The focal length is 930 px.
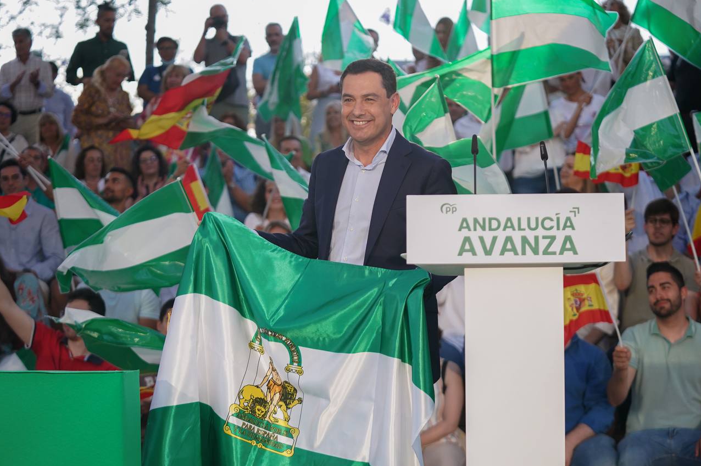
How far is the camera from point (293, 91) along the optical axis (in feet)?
32.1

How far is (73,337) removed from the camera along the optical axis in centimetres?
696

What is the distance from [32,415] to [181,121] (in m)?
5.05

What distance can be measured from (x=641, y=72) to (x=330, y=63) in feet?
11.8

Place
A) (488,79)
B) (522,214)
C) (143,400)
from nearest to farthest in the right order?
(522,214) < (143,400) < (488,79)

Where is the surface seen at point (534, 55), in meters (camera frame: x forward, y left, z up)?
(7.16, -1.43, 1.38)

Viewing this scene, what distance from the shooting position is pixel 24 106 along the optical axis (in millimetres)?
9437

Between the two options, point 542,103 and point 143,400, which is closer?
point 143,400

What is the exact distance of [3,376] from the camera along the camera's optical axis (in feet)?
11.9

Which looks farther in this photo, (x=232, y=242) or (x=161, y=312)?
(x=161, y=312)

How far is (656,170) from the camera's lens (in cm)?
732

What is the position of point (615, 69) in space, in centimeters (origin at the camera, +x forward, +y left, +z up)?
(861, -246, 152)

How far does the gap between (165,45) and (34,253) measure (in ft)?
9.15

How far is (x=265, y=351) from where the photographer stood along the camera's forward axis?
4.05m

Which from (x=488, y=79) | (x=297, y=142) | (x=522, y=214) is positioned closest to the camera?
(x=522, y=214)

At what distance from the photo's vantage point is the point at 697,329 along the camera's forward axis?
6481 mm

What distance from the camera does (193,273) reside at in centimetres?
420

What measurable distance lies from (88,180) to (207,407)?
17.5ft

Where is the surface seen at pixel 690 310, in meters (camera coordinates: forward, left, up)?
(7.00, -2.57, -0.59)

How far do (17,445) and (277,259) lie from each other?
134 centimetres

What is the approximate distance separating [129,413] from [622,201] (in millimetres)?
2036

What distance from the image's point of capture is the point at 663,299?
256 inches

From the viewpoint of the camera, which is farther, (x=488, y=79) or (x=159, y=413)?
(x=488, y=79)
